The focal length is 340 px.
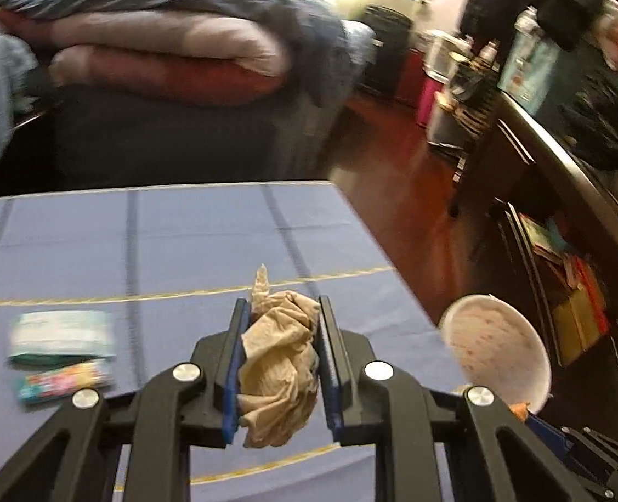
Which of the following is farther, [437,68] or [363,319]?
[437,68]

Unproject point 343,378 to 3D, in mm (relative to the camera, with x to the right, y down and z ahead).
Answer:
(8, 30, 75)

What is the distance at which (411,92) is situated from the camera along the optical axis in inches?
98.06

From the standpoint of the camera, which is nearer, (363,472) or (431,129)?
(363,472)

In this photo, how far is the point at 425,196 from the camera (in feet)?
5.205

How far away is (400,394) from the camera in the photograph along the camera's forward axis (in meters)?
0.069

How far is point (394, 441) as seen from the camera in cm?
5.5

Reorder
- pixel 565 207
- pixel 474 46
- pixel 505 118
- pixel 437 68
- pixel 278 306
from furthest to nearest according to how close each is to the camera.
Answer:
1. pixel 437 68
2. pixel 474 46
3. pixel 505 118
4. pixel 565 207
5. pixel 278 306

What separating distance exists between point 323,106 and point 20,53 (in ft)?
2.217

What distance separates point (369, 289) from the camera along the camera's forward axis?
0.342 metres

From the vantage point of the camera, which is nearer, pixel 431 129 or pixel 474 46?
pixel 474 46

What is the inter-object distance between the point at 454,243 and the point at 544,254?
569 millimetres

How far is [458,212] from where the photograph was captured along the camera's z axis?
139.7 centimetres

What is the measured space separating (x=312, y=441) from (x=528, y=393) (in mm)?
418

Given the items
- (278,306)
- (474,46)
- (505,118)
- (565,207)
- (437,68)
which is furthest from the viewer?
(437,68)

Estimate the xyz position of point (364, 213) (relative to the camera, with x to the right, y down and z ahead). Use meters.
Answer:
(0.225, -0.151, 1.349)

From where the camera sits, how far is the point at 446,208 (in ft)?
5.111

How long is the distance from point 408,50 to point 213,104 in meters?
2.463

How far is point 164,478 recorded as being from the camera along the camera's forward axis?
1.68 inches

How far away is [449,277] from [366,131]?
1.157 meters

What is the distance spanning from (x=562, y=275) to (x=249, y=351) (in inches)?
38.32

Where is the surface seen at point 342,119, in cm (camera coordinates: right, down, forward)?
(22.3, -82.4, 200.3)

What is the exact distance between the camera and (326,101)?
0.565 metres
